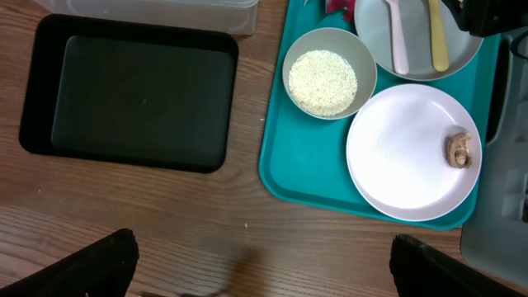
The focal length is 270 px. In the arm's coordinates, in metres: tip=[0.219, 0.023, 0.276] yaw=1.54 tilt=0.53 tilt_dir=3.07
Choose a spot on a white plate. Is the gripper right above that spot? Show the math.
White plate: at (407, 181)
Where the gripper would land: (259, 187)
Offset right in the picture ≈ 0.210 m
Offset up in the picture ≈ 0.009 m
Picture right, in the arm's axes = (cos(yaw), sin(yaw)) = (cos(1.54), sin(1.54)) = (0.031, 1.000)
Picture up, in the arm's axes = (-sin(yaw), cos(yaw)) = (-1.000, 0.031)
Move = offset right · picture right + offset up · picture up = 0.210 · (0.031, 1.000) + 0.009 · (-1.000, 0.031) = (-0.002, 0.210) m
Goal = tip + move = (0.219, 0.023) + (-0.002, 0.210) = (0.217, 0.233) m
Distance to move = √((-0.002)² + 0.210²) = 0.210 m
Lined up (within 0.02 m)? 0.210 ≥ 0.02, so no
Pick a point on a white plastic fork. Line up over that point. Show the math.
White plastic fork: at (400, 61)
Where the gripper would land: (259, 187)
Offset right in the picture ≈ 0.201 m
Offset up in the picture ≈ 0.182 m
Picture right, in the arm's axes = (cos(yaw), sin(yaw)) = (cos(1.54), sin(1.54)) = (0.031, 1.000)
Picture up, in the arm's axes = (-sin(yaw), cos(yaw)) = (-1.000, 0.031)
Move = offset right · picture right + offset up · picture up = 0.201 · (0.031, 1.000) + 0.182 · (-1.000, 0.031) = (-0.176, 0.207) m
Goal = tip + move = (0.219, 0.023) + (-0.176, 0.207) = (0.043, 0.230) m
Distance to move = √((-0.176)² + 0.207²) = 0.272 m
Lined up before moving (within 0.02 m)? 0.272 ≥ 0.02, so no
